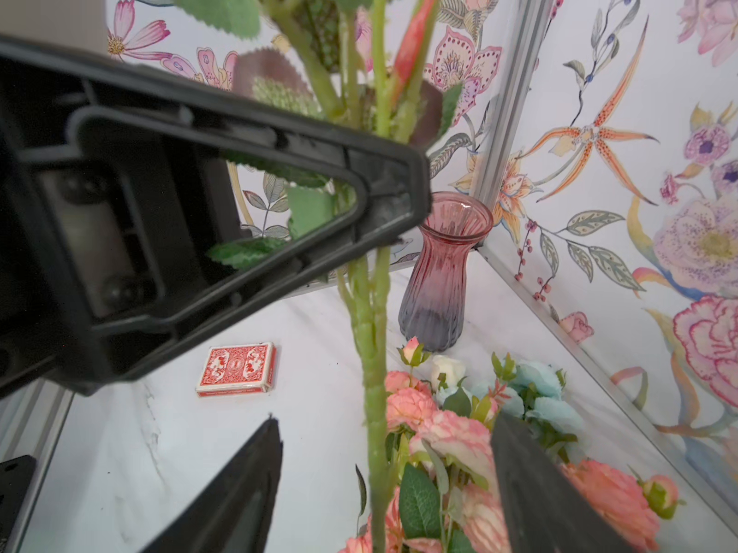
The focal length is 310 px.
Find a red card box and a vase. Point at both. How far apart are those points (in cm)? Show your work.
Red card box: pixel (239, 367), depth ≈ 43.8 cm
Vase: pixel (445, 308), depth ≈ 42.5 cm
Offset across the image ≈ 30.1 cm
Depth offset = 43.8 - 42.5 = 1.3 cm
Distance = √(offset across the image² + depth offset²) = √(30.1² + 1.3²) = 30.1 cm
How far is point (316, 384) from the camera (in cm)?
44.4
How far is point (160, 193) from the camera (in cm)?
7.0
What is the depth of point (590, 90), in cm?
43.4
